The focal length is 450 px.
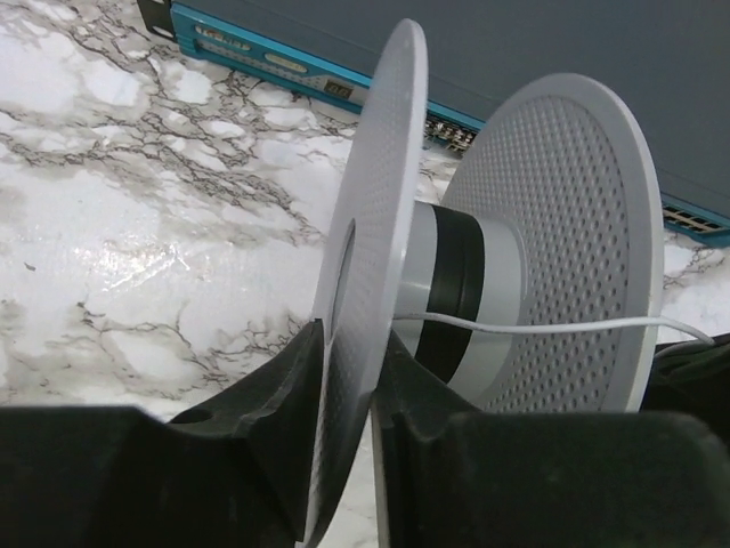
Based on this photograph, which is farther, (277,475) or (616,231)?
(616,231)

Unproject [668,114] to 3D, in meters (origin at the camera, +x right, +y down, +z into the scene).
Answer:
(0.216, -0.118, 0.318)

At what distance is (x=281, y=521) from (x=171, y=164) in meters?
0.239

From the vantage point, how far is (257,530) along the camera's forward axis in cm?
7.5

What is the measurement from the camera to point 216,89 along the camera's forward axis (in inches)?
10.96

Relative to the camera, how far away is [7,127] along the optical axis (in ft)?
0.813

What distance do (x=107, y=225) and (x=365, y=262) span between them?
0.676 feet

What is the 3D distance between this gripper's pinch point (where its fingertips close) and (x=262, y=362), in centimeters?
14.3

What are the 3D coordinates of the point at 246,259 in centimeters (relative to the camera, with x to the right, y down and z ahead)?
(-7.5, -1.2, 27.7)

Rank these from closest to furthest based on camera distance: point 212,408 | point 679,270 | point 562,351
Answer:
1. point 212,408
2. point 562,351
3. point 679,270

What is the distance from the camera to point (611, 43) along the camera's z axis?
308 mm

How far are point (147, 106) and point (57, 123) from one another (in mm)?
50

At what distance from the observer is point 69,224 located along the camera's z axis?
253 mm

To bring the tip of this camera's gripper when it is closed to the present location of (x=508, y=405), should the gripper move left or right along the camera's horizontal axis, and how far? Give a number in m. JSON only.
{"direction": "right", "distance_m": 0.058}

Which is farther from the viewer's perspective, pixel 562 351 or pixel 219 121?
pixel 219 121

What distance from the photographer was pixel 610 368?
0.123m

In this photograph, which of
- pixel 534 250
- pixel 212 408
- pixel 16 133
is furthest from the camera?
pixel 16 133

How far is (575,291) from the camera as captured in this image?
5.62 inches

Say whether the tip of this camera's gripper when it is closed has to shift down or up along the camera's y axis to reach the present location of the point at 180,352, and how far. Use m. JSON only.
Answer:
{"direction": "down", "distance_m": 0.024}

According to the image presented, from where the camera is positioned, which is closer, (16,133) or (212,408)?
(212,408)

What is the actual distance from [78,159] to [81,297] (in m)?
0.080

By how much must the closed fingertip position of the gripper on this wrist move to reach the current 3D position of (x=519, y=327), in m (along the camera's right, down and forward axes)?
(0.060, -0.002, 0.010)

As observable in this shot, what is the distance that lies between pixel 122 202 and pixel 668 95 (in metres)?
0.376

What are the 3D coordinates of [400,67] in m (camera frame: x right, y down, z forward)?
(0.009, -0.061, 0.129)

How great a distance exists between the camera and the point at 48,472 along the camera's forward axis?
0.105 feet

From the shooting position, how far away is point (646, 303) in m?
0.115

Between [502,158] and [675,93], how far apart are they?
22.4cm
